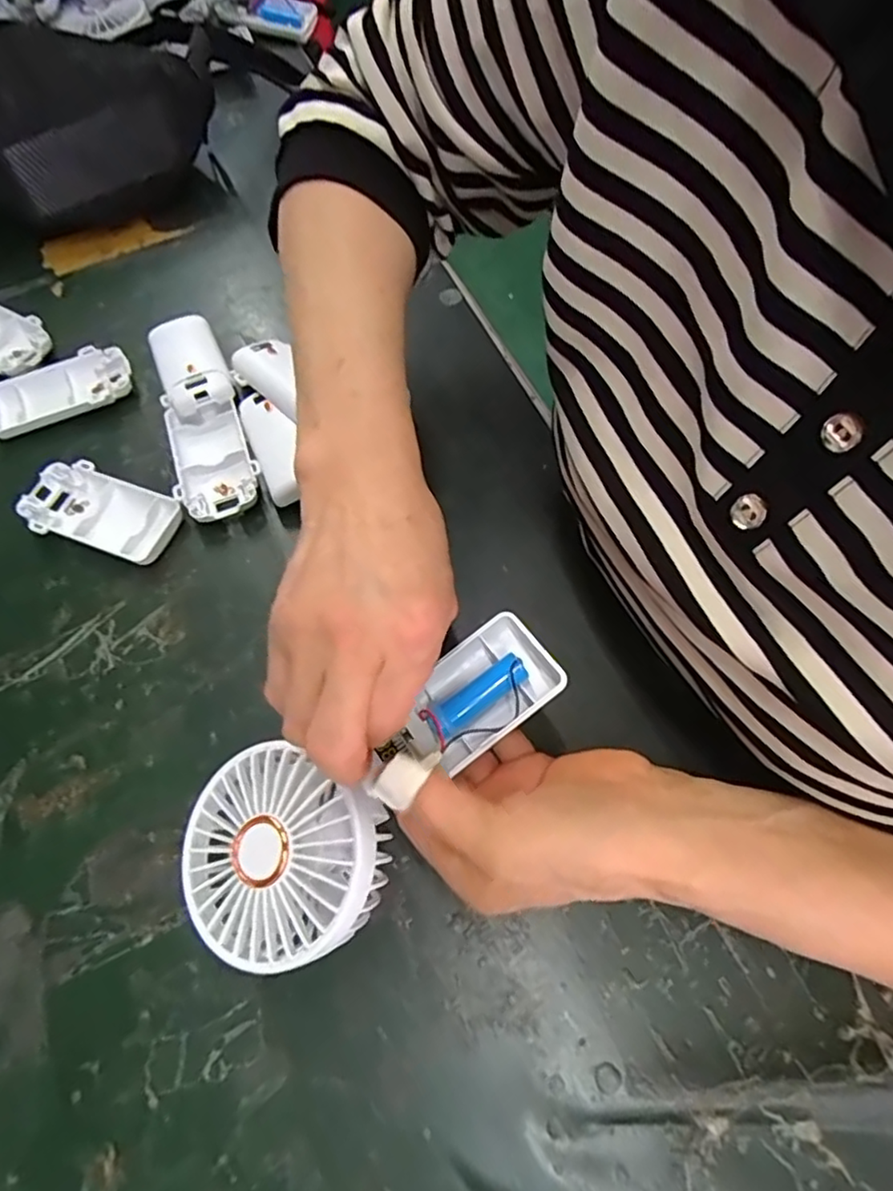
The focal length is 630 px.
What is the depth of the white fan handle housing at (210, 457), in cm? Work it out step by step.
Opposite edges: (196, 376), (223, 520)
Actual span ≈ 9.2 cm
Span in the image = √((223 − 196)² + (520 − 376)²) = 147 px
Distance = focal length × actual span ÷ span in the image = 630 × 9.2 ÷ 147 = 39.4 cm
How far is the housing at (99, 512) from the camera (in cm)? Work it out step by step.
Opposite edges: (32, 488), (176, 533)
Actual span ≈ 9.2 cm
Span in the image = √((176 − 32)² + (533 − 488)²) = 151 px
Distance = focal length × actual span ÷ span in the image = 630 × 9.2 ÷ 151 = 38.4 cm
